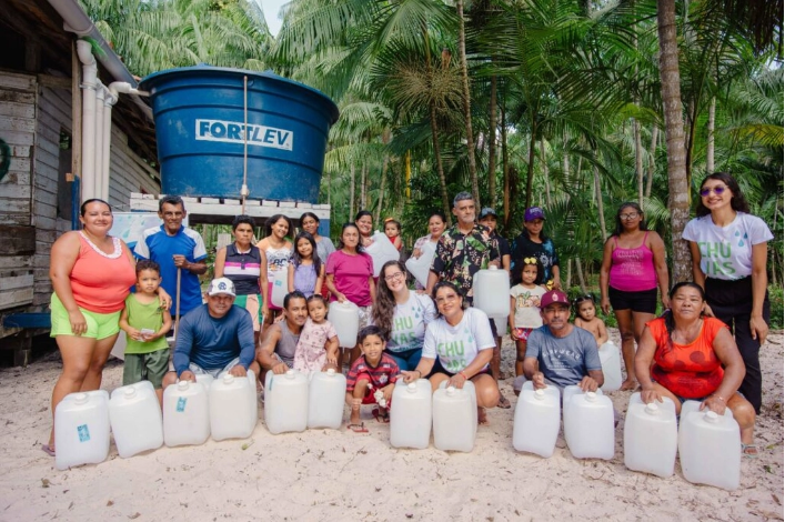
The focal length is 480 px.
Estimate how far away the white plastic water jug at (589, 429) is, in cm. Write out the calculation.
Edge pixels: (588, 391), (588, 458)
Physical size ≈ 38.6 cm
Size in the image = 458 - 391 = 67 px
Distance = focal length × physical size / size in the image = 480 × 38.6 / 67 = 276.5 cm
